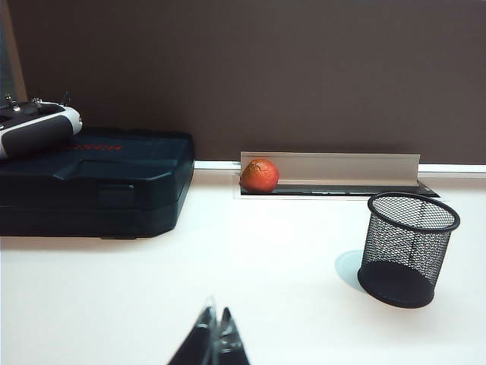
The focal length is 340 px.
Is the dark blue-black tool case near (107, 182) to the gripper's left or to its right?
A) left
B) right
A

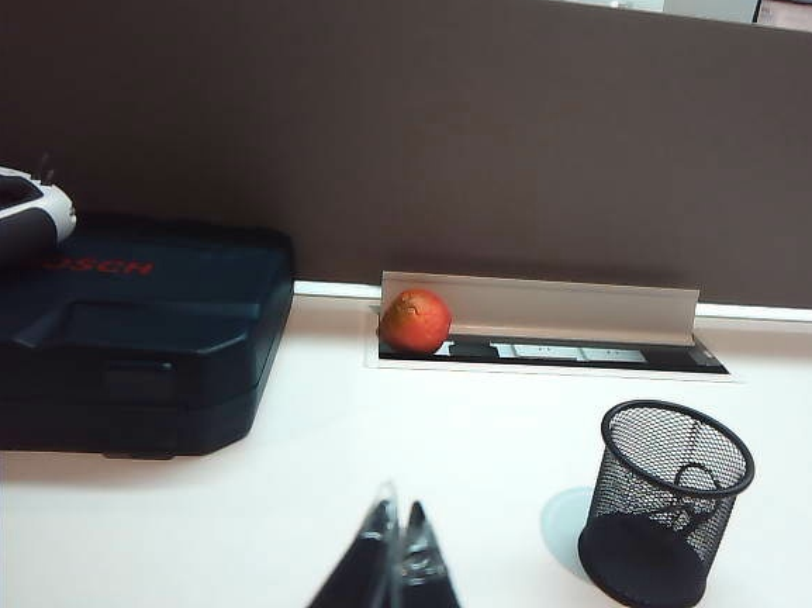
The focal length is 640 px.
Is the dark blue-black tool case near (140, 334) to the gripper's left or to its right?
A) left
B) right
A

